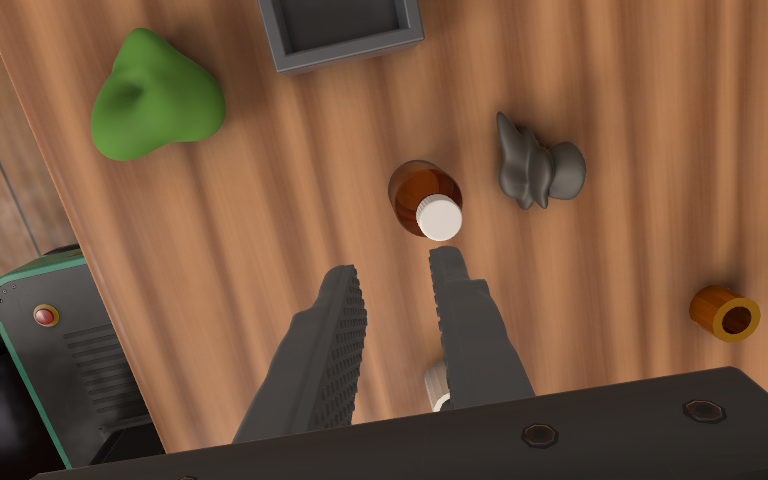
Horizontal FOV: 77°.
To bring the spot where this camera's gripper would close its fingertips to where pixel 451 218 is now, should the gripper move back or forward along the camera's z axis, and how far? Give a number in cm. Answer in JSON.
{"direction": "forward", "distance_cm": 10.2}

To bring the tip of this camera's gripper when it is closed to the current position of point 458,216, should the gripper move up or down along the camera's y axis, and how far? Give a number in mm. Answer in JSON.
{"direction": "up", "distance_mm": 31}

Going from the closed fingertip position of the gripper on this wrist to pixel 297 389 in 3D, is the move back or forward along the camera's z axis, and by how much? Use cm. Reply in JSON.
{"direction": "back", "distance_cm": 7.9}

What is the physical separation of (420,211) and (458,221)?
0.023 metres

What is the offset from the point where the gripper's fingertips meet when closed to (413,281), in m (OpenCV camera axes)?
(0.020, 0.018, 0.229)

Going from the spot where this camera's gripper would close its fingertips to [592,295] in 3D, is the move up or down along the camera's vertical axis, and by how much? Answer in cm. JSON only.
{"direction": "down", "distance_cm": 3.2}

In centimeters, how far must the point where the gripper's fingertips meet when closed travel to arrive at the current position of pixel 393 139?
21.8

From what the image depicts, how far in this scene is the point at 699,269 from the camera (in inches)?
16.85

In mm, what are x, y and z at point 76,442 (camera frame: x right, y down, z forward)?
(-651, 429, 1027)

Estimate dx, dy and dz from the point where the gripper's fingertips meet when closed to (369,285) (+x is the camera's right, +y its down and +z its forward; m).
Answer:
(-0.017, 0.021, 0.227)

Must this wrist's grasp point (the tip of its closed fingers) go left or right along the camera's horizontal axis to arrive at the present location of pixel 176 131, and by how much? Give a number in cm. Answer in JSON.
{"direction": "left", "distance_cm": 14.3}

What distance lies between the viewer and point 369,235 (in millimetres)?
400

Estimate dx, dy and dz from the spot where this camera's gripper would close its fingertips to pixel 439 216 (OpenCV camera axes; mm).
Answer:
(28, -31, 101)

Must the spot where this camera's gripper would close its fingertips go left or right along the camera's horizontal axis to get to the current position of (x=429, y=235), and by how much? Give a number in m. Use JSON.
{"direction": "right", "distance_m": 0.022}

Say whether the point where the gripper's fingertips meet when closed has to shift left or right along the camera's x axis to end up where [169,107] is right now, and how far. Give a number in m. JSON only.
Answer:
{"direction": "left", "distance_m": 0.142}

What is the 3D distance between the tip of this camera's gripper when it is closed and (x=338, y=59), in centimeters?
19.2

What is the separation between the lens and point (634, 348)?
17.54 inches

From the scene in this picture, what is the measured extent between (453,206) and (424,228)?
0.021 meters

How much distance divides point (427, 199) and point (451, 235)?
0.026 metres

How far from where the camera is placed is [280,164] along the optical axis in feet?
1.247
